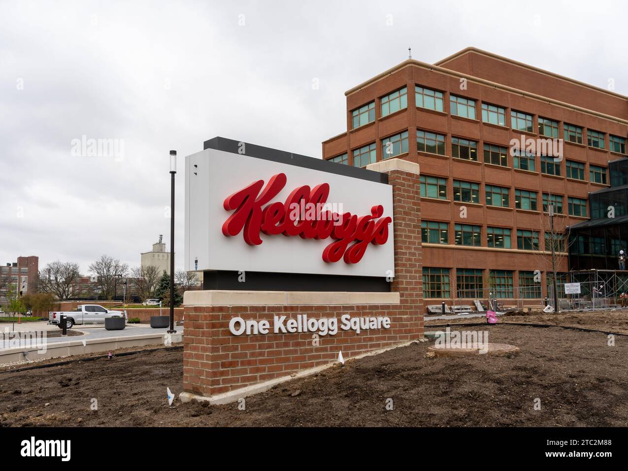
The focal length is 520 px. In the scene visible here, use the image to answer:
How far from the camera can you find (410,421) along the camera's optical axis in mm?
6565

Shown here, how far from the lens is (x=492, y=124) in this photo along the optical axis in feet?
149

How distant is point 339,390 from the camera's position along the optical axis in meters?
8.44

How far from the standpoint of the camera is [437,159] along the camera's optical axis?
42114 mm

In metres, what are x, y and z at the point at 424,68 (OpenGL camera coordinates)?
(8.85, 13.38, -41.90)

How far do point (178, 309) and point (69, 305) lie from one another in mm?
16027

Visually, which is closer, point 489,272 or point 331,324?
point 331,324

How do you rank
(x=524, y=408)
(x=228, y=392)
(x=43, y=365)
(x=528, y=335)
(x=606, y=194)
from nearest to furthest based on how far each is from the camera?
(x=524, y=408), (x=228, y=392), (x=528, y=335), (x=43, y=365), (x=606, y=194)

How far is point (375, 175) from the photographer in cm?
1228

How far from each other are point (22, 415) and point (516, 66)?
167ft

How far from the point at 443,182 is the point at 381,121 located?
285 inches

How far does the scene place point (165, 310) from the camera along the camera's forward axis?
46.9 m

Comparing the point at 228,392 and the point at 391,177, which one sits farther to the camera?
the point at 391,177

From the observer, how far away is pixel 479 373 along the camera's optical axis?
26.2ft

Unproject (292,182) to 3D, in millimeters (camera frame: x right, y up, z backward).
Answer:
(-426, 1041, -10275)

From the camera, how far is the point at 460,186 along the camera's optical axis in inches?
1718

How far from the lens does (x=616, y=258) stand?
4978cm

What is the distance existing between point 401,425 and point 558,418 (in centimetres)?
184

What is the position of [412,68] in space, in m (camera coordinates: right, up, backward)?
(7.71, 13.11, -41.06)

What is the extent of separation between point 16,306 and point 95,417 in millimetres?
43470

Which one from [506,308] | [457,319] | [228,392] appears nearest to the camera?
[228,392]

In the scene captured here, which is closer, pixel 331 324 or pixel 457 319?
pixel 331 324

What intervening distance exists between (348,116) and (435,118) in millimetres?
8763
